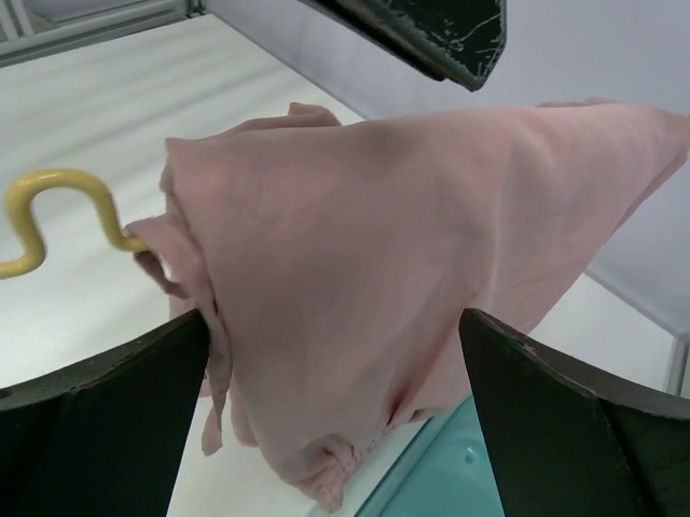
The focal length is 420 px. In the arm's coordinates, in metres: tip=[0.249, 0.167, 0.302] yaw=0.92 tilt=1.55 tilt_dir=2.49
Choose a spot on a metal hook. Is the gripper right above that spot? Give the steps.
Metal hook: pixel (32, 183)
Going straight down, the gripper lands at: (332, 324)
Offset right in the picture ~ -0.084 m
Offset up in the picture ~ -0.001 m
Picture right, in the arm's axes = (cos(yaw), sin(yaw)) = (cos(0.92), sin(0.92)) = (0.606, 0.796)
Picture up, in the arm's axes = (-sin(yaw), cos(yaw)) = (-0.796, 0.606)
Move = offset right * picture right + offset up * picture up = -0.084 * (0.606, 0.796) + (-0.001) * (-0.796, 0.606) = (-0.050, -0.067) m
Target = tip + move = (0.249, 0.167) + (-0.050, -0.067) = (0.199, 0.100) m
Distance to move = sqrt((-0.050)**2 + (-0.067)**2) = 0.084 m
Lined up (within 0.02 m)? 0.084 >= 0.02, so no
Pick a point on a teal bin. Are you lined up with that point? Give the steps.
Teal bin: pixel (442, 476)
Going straight down, the gripper lands at: (332, 324)
Offset right in the picture ~ 0.170 m
Offset up in the picture ~ 0.015 m (measured in the arm's xy plane; from this camera angle, the point appears below the landing spot)
Picture right, in the arm's axes = (cos(yaw), sin(yaw)) = (cos(0.92), sin(0.92)) = (0.606, 0.796)
Picture up, in the arm's axes = (-sin(yaw), cos(yaw)) = (-0.796, 0.606)
Move = offset right * picture right + offset up * picture up = 0.170 * (0.606, 0.796) + 0.015 * (-0.796, 0.606) = (0.091, 0.144) m
Target = tip + move = (0.249, 0.167) + (0.091, 0.144) = (0.340, 0.311) m
Distance to move = sqrt(0.091**2 + 0.144**2) = 0.170 m
Lined up (within 0.02 m)? 0.170 >= 0.02, so no
